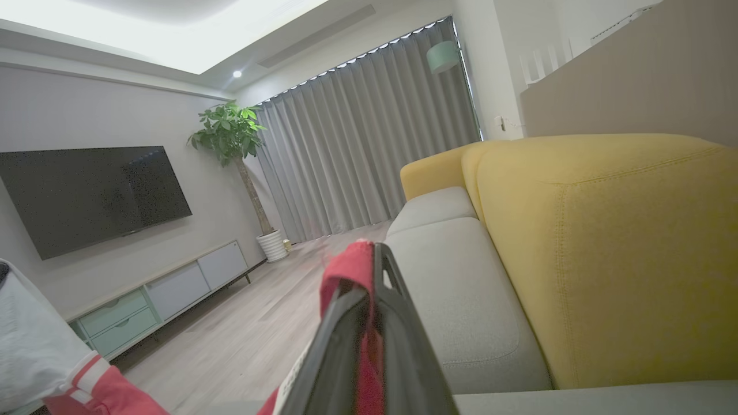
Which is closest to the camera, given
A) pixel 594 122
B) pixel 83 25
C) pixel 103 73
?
pixel 594 122

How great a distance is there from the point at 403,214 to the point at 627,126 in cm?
154.9

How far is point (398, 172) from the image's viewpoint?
379.7 centimetres

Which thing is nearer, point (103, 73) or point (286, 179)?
point (103, 73)

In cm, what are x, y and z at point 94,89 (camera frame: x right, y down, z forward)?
(-243.0, -125.6, 238.7)

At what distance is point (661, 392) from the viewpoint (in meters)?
0.367

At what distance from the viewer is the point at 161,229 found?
8.664 ft

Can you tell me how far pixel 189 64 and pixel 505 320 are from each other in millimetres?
3932

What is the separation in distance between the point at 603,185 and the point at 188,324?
9.467ft

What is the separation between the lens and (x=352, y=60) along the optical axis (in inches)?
140.06

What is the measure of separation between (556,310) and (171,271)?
263.0 cm

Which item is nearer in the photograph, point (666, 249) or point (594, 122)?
point (666, 249)

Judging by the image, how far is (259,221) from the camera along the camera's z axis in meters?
3.845

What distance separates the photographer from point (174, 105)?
122.95 inches

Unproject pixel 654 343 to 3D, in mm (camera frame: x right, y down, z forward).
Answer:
(443, 175, 419)

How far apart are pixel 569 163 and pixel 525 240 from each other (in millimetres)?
164

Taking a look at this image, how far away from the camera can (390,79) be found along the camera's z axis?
3511mm

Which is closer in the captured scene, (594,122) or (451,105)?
(594,122)

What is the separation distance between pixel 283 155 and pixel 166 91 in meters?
1.528

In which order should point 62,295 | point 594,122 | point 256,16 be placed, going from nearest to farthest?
point 594,122
point 62,295
point 256,16

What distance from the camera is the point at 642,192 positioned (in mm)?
381

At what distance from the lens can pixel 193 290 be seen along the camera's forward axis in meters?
2.402

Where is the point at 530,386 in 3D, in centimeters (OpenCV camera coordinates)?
(31.6, 30.7, 54.8)
